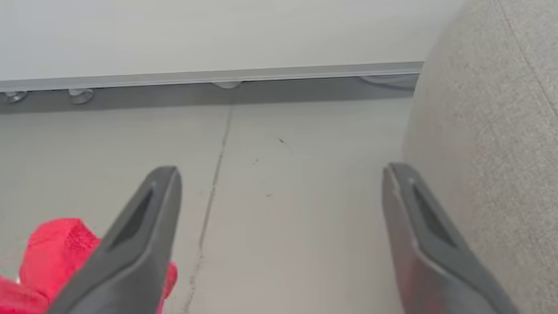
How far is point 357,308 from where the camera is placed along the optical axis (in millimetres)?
535

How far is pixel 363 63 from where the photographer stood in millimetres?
704

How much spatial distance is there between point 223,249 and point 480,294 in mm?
540

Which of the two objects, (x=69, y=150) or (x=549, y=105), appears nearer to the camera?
(x=549, y=105)

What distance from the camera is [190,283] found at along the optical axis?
57.0 centimetres

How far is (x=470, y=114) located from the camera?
0.934 ft

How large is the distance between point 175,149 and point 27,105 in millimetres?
301

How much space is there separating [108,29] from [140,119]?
160 mm

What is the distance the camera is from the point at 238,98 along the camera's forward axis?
2.635ft

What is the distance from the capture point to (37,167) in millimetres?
725

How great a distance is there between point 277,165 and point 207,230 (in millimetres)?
136

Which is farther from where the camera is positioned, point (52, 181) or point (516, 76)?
point (52, 181)

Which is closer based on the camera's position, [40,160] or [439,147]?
[439,147]

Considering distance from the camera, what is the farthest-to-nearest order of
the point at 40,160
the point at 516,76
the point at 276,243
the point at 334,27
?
the point at 40,160
the point at 334,27
the point at 276,243
the point at 516,76

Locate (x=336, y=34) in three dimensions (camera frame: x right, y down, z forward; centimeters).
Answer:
(7.8, -16.7, 67.2)

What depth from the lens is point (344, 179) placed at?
0.661m

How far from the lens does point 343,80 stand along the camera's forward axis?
0.816 meters

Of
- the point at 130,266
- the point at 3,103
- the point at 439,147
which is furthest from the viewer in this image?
the point at 3,103

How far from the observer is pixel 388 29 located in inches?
26.21

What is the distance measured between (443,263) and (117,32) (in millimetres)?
675

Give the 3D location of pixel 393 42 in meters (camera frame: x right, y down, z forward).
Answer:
(0.157, -0.159, 0.678)

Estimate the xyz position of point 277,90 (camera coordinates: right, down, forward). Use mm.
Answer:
(-3, -109, 812)

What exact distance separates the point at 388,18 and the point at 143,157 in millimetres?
394
